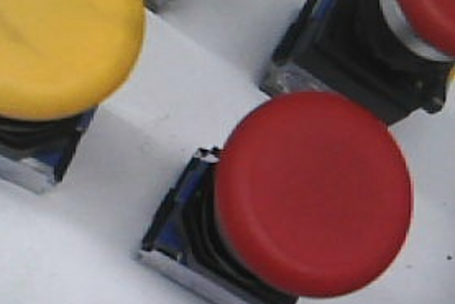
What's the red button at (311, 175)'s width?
3.7 cm
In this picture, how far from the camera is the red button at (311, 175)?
14.5 cm
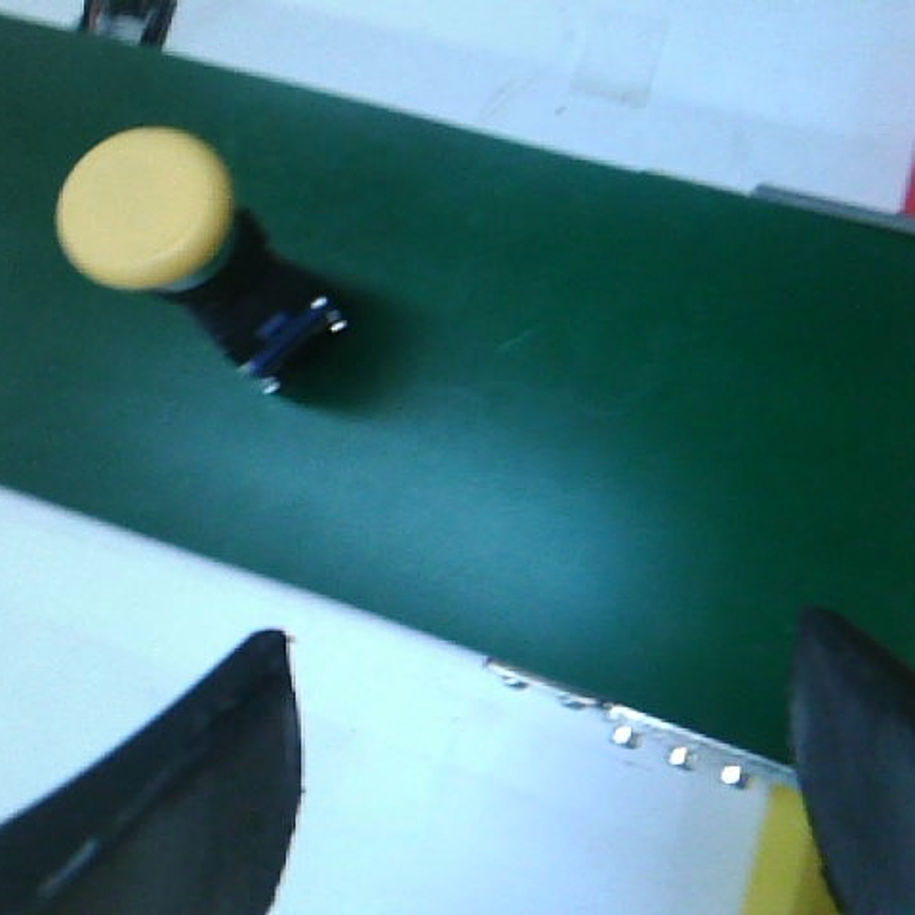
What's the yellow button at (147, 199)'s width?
3.7 cm
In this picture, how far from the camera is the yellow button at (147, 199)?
20.5 cm
